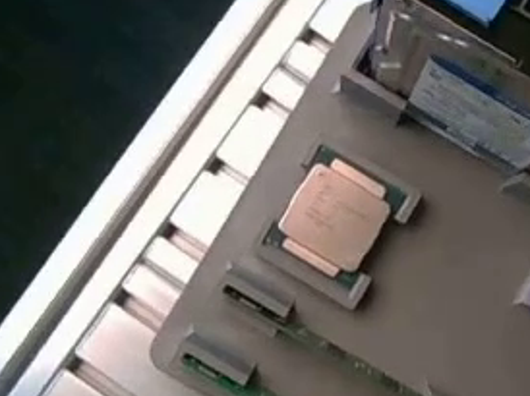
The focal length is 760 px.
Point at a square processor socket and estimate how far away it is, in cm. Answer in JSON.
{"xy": [337, 215], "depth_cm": 35.9}
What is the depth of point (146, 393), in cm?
37.5
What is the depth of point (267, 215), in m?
0.371
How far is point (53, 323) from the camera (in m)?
0.377
